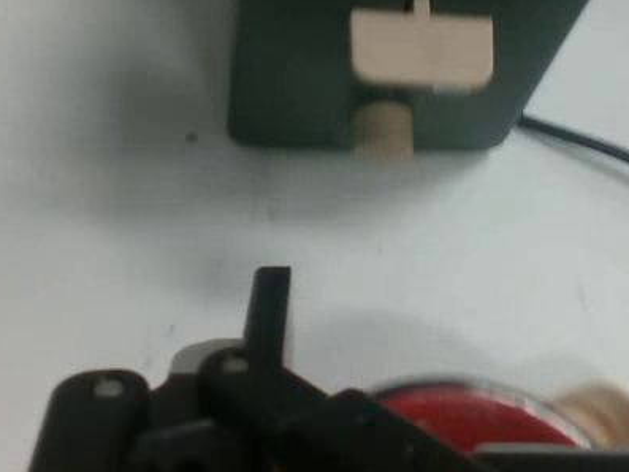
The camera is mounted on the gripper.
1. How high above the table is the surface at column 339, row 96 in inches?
It's 2.6 inches up.
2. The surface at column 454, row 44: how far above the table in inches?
It's 5.5 inches up.
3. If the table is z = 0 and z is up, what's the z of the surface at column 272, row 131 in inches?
Its height is 1.0 inches.
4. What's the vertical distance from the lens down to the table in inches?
The camera is at 16.6 inches.
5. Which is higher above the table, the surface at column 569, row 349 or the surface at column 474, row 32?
The surface at column 474, row 32 is higher.
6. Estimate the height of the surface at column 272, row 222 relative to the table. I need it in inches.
It's 0.0 inches up.
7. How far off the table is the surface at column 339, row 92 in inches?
It's 2.8 inches up.
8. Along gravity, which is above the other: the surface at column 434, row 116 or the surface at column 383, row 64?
The surface at column 383, row 64 is higher.
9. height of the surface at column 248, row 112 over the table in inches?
It's 1.7 inches up.
